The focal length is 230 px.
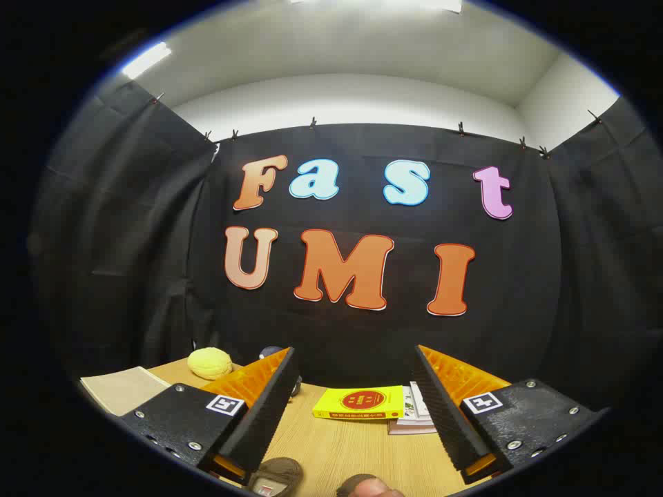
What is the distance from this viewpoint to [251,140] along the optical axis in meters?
1.196

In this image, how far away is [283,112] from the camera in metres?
1.259

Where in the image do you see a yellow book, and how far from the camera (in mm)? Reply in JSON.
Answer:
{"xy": [358, 403], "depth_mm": 477}

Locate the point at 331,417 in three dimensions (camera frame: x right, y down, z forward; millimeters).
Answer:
(-19, 522, 450)

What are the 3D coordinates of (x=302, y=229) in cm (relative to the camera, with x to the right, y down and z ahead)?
(-12.0, -9.1, 93.7)

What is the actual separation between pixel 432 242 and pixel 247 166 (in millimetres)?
1043

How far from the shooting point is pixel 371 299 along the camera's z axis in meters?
0.794

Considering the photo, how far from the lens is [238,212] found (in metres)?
1.065

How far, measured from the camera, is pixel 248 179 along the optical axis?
109.6 cm

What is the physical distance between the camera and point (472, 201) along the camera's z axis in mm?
787

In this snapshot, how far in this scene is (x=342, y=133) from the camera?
103.0 cm

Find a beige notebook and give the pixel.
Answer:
(121, 390)

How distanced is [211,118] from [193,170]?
2.901 feet

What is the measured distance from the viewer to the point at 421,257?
0.785 meters

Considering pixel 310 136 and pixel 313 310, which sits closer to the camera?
pixel 313 310

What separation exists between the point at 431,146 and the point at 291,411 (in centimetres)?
131.2

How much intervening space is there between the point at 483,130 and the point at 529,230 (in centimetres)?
75.2

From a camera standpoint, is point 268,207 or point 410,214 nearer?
point 410,214

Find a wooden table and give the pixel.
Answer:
[348,449]

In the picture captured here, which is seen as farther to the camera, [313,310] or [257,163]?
[257,163]
